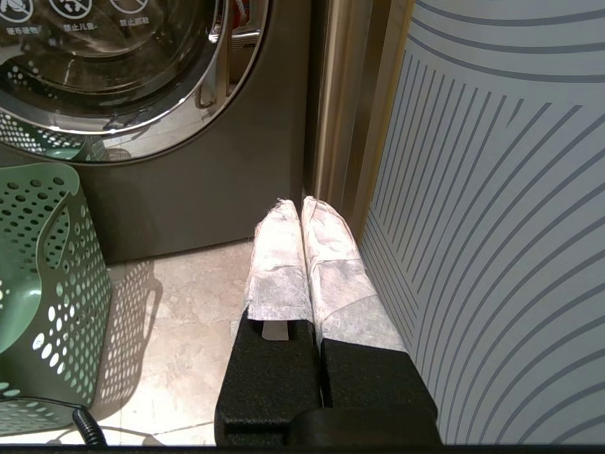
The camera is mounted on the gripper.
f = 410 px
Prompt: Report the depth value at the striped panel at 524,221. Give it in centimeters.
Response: 23.1

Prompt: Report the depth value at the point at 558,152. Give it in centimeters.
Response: 20.2

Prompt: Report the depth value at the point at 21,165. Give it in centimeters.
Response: 64.9

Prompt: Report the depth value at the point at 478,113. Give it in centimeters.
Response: 25.3

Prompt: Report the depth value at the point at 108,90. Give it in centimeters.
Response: 60.8

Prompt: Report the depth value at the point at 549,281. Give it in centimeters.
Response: 21.9

